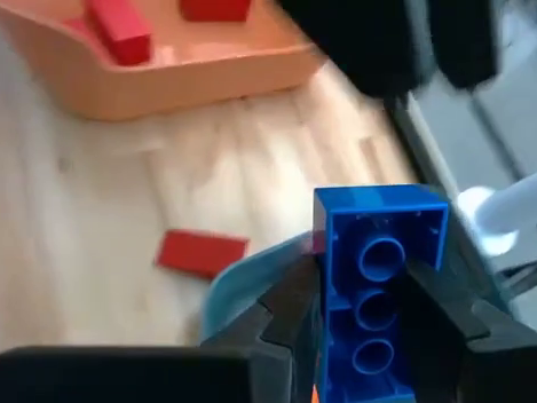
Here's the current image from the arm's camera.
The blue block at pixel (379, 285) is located 0.5in from the end effector's fingertips.
